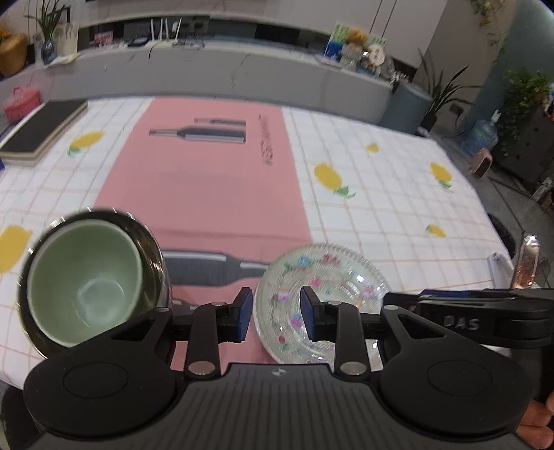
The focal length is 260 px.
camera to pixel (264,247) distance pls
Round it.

30 cm from the camera.

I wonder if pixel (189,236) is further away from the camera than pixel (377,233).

no

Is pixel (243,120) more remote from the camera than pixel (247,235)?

yes

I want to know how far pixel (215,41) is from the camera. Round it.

Pixel (215,41) sits about 127 cm away.

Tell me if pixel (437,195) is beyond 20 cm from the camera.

yes

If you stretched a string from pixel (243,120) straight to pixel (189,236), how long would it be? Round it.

My estimate is 29 cm.

